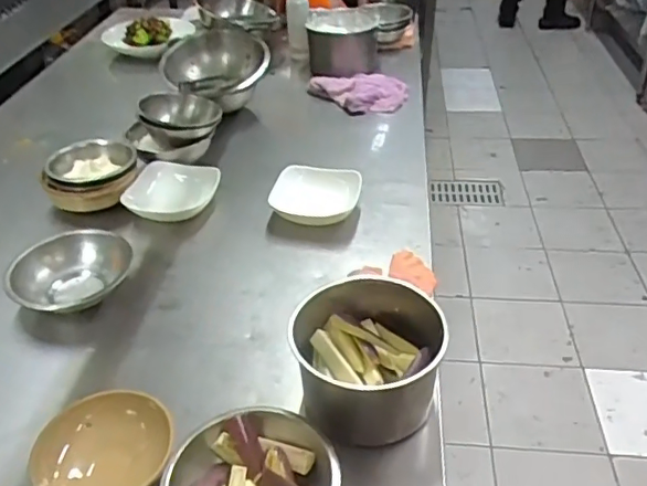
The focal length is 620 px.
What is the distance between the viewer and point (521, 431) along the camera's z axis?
1645 millimetres

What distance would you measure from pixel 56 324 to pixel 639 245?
6.801ft

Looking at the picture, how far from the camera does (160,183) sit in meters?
1.116

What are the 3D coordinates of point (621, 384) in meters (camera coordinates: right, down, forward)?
(0.850, 0.405, 1.760)

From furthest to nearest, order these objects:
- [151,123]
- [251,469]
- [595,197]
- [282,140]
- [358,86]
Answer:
[595,197], [358,86], [282,140], [151,123], [251,469]

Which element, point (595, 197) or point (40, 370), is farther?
point (595, 197)

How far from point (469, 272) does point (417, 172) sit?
102.8 cm

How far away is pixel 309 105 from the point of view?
1451mm

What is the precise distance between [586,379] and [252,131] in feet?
3.939

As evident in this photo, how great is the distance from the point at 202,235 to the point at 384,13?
38.39 inches

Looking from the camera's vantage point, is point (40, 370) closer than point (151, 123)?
Yes

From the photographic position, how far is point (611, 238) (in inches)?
90.69

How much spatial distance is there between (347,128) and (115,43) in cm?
88.4

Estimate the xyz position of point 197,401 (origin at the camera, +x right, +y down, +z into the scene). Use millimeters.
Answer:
(-159, 199, 775)

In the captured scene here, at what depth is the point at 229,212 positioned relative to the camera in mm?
1078

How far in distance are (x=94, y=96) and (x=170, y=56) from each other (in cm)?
35.5

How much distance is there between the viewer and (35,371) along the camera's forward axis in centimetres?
83.0

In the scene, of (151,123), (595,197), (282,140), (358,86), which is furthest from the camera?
(595,197)

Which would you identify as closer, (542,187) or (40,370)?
(40,370)

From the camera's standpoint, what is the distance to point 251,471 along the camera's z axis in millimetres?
645

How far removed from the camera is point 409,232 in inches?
41.08

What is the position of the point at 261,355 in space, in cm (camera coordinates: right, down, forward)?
(-8.5, 15.2, 83.6)

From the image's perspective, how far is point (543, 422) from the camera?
1664 millimetres
